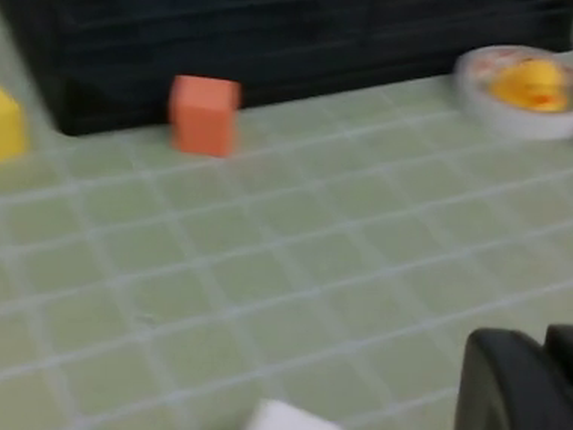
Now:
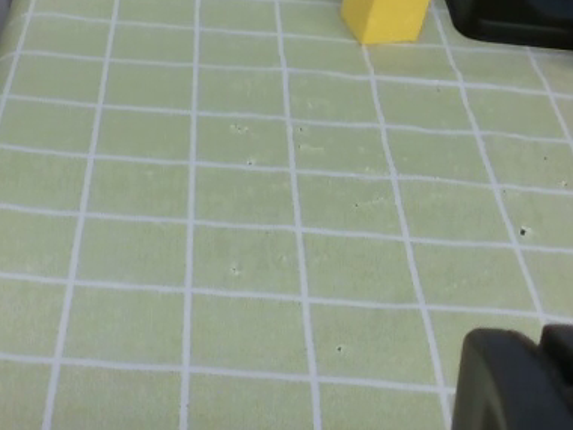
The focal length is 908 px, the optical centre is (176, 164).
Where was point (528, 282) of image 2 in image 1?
[157, 366]
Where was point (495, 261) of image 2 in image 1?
[128, 356]
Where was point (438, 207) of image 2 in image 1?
[72, 319]
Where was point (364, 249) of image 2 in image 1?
[14, 387]
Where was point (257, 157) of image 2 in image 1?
out of view
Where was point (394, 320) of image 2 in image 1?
out of view
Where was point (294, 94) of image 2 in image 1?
out of view
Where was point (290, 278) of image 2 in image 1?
out of view
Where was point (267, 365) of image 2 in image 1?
out of view
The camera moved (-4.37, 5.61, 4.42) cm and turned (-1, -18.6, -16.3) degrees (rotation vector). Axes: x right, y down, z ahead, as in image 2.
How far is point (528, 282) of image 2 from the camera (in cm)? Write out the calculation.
In image 1: (157, 366)
Lens distortion: small
Without the rotation = (157, 366) rotated by (1, 18.6, 16.3) degrees = (399, 386)
Shift in x = 399 − 528 = -129 px
Pixels from centre = 399 − 176 = 223 px
Depth = (focal length × move right − pixels from centre × move ahead) ÷ shift = (908 × (-4.37) − 223 × 4.42) ÷ (-129) = (-3967.96 − 985.66) ÷ (-129) = -4953.62 ÷ (-129) = 38.4 cm
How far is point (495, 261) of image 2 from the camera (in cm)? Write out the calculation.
In image 1: (128, 356)
Lens distortion: small
Without the rotation = (128, 356) rotated by (1, 18.6, 16.3) degrees = (372, 365)
Shift in x = 372 − 495 = -123 px
Pixels from centre = 372 − 176 = 196 px
Depth = (focal length × move right − pixels from centre × move ahead) ÷ shift = (908 × (-4.37) − 196 × 4.42) ÷ (-123) = (-3967.96 − 866.32) ÷ (-123) = -4834.28 ÷ (-123) = 39.3 cm
